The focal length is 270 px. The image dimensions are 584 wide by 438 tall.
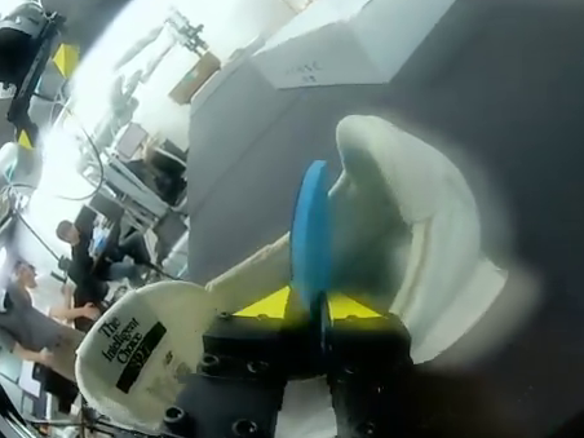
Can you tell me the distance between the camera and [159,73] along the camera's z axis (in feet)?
10.96

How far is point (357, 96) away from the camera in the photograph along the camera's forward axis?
1.103 ft

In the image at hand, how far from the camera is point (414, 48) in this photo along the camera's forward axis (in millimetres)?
295

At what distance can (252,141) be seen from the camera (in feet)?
1.68

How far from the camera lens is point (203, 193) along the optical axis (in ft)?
1.81

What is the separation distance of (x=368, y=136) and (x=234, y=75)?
4.631ft

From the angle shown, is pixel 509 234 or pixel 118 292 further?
pixel 118 292

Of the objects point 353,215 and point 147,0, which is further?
point 147,0

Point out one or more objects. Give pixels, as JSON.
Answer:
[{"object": "insole", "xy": [314, 219]}]

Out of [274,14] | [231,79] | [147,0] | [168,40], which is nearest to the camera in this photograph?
[231,79]

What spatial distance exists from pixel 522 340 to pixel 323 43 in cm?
39.1

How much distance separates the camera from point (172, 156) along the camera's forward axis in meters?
3.85

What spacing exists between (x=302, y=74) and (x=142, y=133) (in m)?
4.03

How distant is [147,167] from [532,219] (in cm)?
395.6

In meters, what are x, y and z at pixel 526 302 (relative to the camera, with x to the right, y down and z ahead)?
(0.130, 0.053, 0.106)

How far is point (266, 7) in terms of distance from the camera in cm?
352.2

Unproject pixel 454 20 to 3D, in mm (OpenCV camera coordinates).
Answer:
(237, -289, 268)

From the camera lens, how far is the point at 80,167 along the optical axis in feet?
4.53
